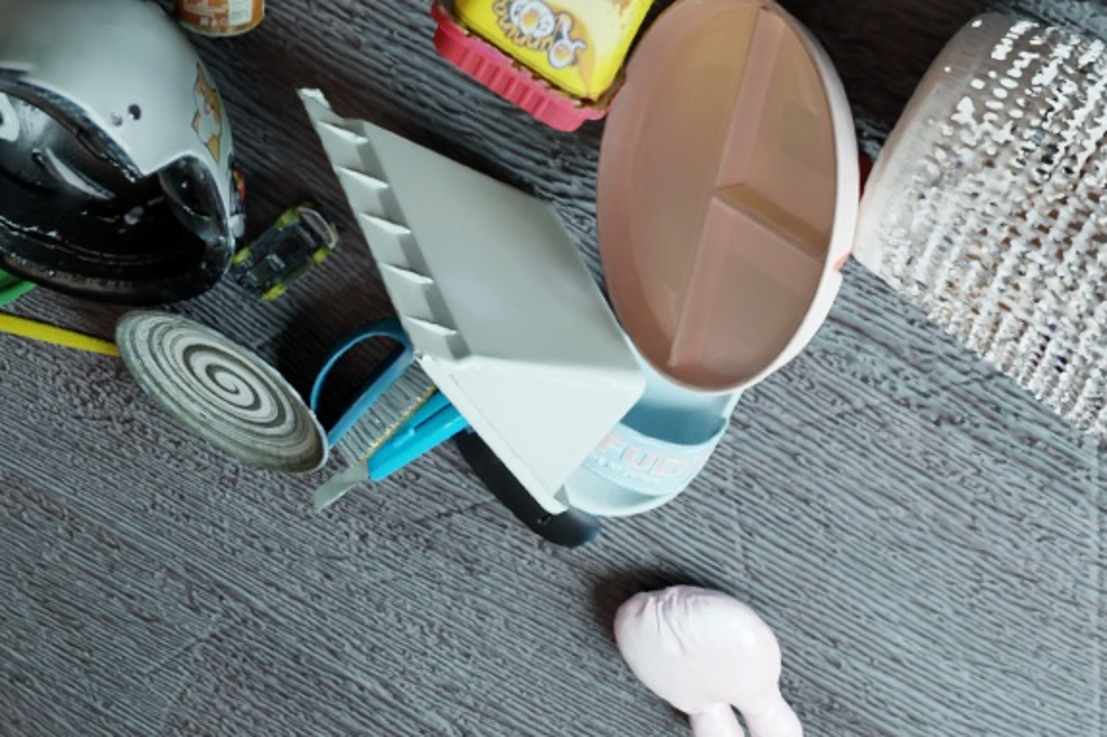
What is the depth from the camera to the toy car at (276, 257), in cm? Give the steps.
Opposite edges: (243, 289), (326, 217)
Real size across the view ≈ 7.6 cm
Size in pixels = √((326 - 243)² + (289 - 217)²) = 110 px
Focal length ≈ 1770 px
Depth = focal length · real size / size in pixels = 1770 · 7.6 / 110 = 122.3 cm
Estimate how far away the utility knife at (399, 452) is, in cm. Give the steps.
Opposite edges: (311, 499), (460, 412)
Real size across the view ≈ 12.5 cm
Size in pixels = √((460 - 311)² + (499 - 412)²) = 173 px
Depth = focal length · real size / size in pixels = 1770 · 12.5 / 173 = 127.9 cm
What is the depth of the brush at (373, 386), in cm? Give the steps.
Opposite edges: (399, 323), (315, 415)
Real size across the view ≈ 8.7 cm
Size in pixels = √((399 - 315)² + (415 - 323)²) = 125 px
Depth = focal length · real size / size in pixels = 1770 · 8.7 / 125 = 123.2 cm
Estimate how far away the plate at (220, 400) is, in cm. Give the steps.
Opposite edges: (118, 323), (323, 460)
Real size across the view ≈ 17.6 cm
Size in pixels = √((323 - 118)² + (460 - 323)²) = 247 px
Depth = focal length · real size / size in pixels = 1770 · 17.6 / 247 = 126.1 cm
